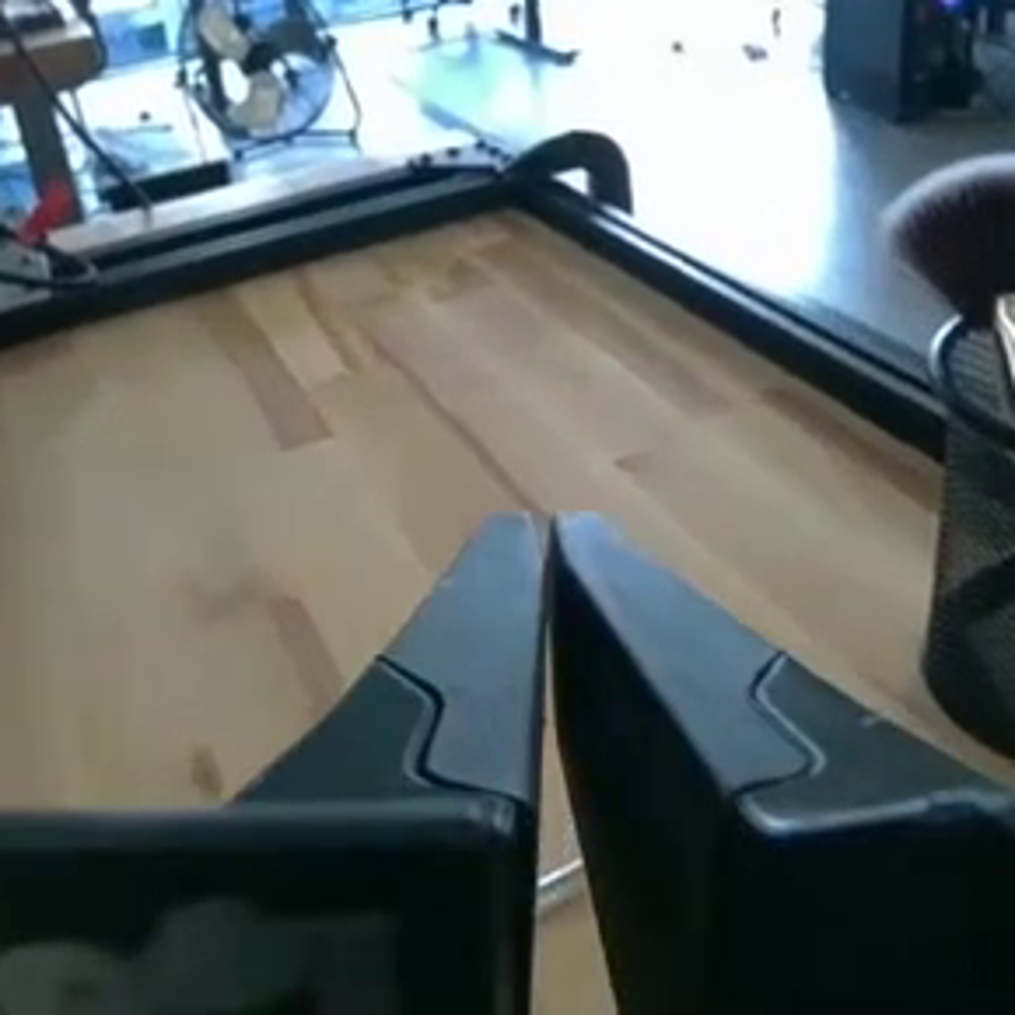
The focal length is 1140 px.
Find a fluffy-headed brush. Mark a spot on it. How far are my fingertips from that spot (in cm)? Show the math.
Where the fingertips would meet: pixel (562, 570), depth: about 10.9 cm
Fluffy-headed brush: pixel (1006, 225), depth: about 30.3 cm
Ahead = object depth - fingertip depth = 30.3 - 10.9 = 19.4 cm
Right of the fingertips: about 13.8 cm
Down from the fingertips: about -5.9 cm
Straight-line distance = sqrt(ahead^2 + right^2 + down^2) = sqrt(19.4^2 + 13.8^2 + (-5.9)^2) = 24.5 cm
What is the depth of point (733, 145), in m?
3.35
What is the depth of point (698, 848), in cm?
6.5
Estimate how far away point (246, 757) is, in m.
0.33
